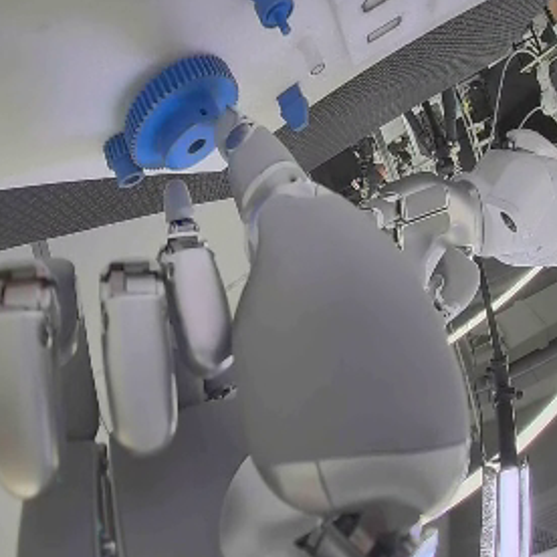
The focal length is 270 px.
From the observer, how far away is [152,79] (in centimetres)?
10.1

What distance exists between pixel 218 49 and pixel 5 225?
0.177 meters

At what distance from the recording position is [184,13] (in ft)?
0.254

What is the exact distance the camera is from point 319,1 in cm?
10.1

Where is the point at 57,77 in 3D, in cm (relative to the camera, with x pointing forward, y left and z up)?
(6.7, 8.0, 5.7)

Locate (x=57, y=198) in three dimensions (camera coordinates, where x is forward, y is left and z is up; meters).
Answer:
(0.149, 0.156, 0.041)

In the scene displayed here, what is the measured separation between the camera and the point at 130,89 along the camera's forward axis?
0.099m

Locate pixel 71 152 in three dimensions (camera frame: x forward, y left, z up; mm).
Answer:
(110, 108, 51)

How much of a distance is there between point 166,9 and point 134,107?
0.156ft

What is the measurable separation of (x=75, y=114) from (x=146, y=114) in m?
0.033

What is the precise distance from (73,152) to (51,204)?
0.227 ft

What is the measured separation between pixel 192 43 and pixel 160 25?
0.065ft

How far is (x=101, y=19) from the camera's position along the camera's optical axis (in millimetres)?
59

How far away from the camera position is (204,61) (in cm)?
10.5

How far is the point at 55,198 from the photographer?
148mm

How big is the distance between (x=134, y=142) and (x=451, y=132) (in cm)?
75.7

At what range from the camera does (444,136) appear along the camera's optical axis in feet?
2.066

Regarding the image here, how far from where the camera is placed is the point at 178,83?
10.1 cm
